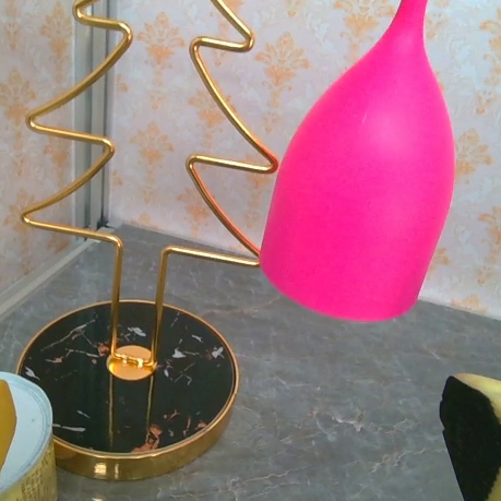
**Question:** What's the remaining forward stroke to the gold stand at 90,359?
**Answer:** Around 16.8 cm forward.

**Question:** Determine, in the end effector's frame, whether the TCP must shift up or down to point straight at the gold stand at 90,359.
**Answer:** It's down in the gripper's frame.

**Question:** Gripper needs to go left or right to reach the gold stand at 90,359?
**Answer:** Confirmed: left.

